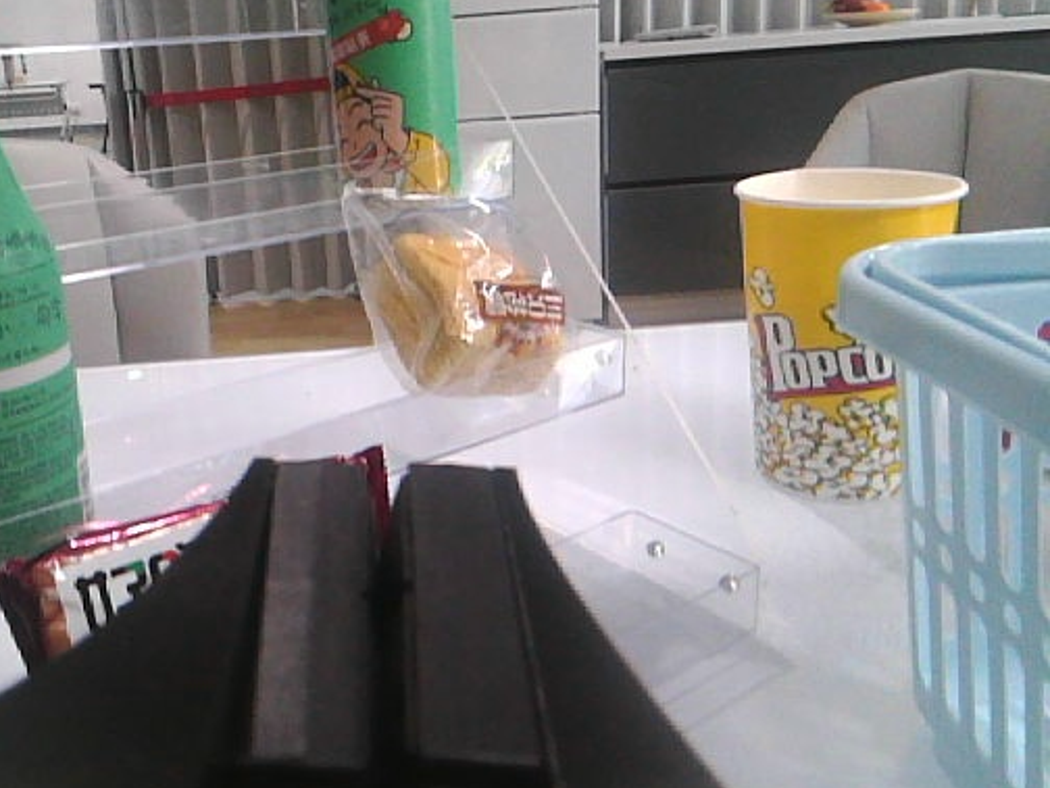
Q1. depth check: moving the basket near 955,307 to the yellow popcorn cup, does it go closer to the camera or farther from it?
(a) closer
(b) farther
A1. b

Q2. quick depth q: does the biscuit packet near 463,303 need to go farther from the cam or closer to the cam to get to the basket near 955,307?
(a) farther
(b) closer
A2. b

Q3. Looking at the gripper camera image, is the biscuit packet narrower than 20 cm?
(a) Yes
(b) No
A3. a

